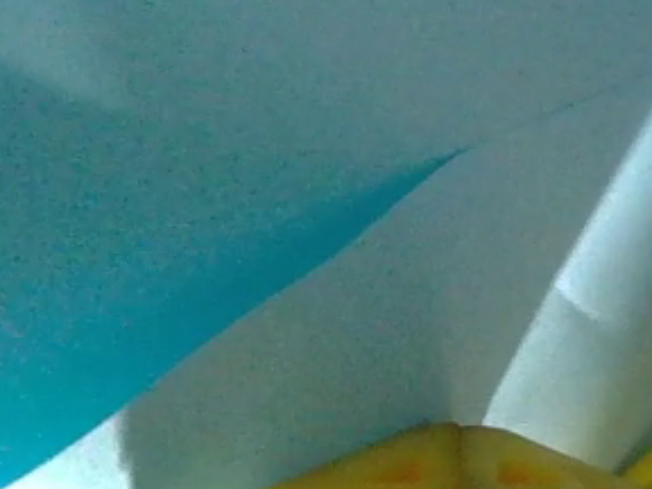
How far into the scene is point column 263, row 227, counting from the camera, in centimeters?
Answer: 7.5
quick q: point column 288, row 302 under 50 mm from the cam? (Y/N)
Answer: N.
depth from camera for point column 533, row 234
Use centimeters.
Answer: 9.5
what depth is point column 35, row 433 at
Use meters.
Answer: 0.070
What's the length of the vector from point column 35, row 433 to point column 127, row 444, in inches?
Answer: 0.3
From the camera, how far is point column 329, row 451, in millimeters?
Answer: 87
